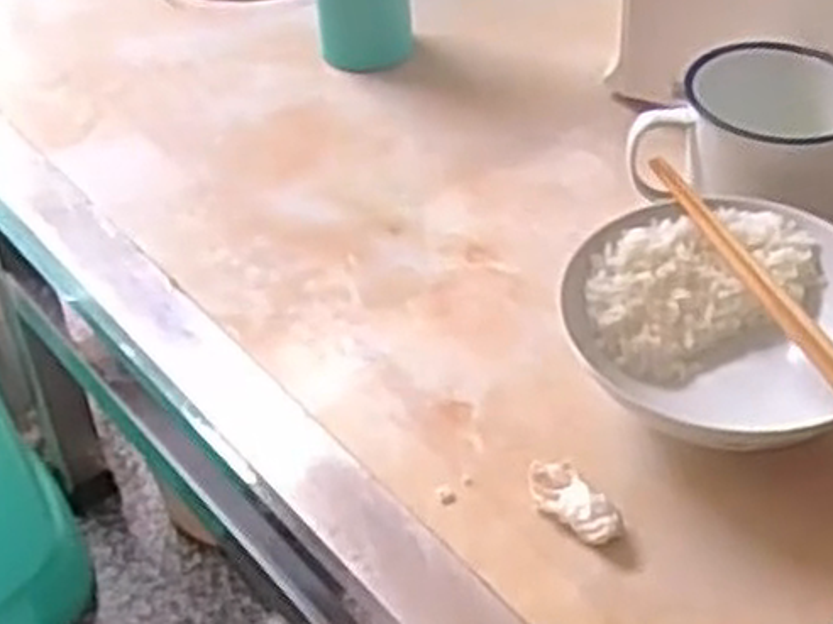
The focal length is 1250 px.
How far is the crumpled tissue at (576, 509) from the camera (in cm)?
54.6
